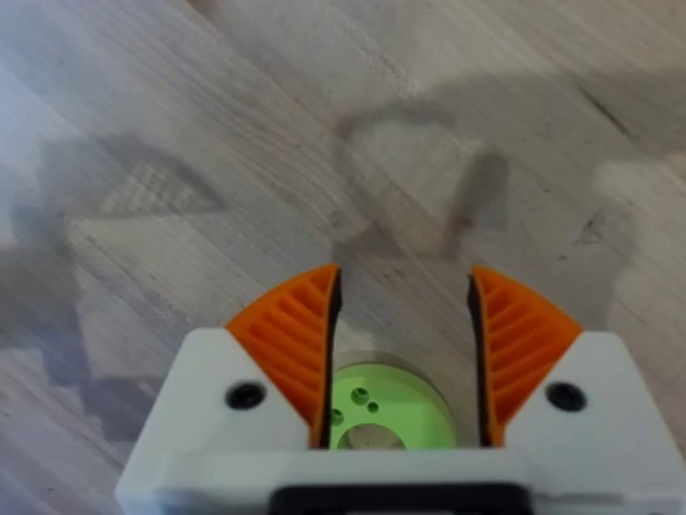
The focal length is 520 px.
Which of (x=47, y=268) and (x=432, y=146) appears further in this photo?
(x=47, y=268)

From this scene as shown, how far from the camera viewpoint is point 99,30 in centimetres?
27.1

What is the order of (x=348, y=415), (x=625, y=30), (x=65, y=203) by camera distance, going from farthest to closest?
(x=65, y=203), (x=348, y=415), (x=625, y=30)

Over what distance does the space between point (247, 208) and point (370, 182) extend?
67 mm

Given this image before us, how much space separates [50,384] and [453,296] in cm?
25.2

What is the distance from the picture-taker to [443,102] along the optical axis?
9.54 inches

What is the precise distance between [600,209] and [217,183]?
0.631 feet

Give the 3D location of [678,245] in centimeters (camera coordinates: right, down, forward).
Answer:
(16.0, -0.6, 23.6)

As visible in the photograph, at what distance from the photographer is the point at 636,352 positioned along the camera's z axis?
254 mm

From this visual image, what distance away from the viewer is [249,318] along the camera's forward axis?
0.147 meters

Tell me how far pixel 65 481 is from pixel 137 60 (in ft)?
0.887

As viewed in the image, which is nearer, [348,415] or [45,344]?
[348,415]

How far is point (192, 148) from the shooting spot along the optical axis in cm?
27.7

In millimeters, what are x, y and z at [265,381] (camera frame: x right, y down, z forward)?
(-17, 28, 119)

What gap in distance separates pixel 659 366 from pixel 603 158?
0.367 ft

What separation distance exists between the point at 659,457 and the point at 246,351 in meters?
0.093

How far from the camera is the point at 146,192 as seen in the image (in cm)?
28.9

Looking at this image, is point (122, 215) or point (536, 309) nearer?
point (536, 309)

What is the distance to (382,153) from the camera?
10.05 inches

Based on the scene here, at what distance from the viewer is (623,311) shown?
0.820 feet

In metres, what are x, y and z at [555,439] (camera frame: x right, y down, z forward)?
(0.042, 0.036, 0.101)

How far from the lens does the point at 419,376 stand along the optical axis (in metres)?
0.284

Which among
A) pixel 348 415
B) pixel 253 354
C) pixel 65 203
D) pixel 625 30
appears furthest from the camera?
pixel 65 203
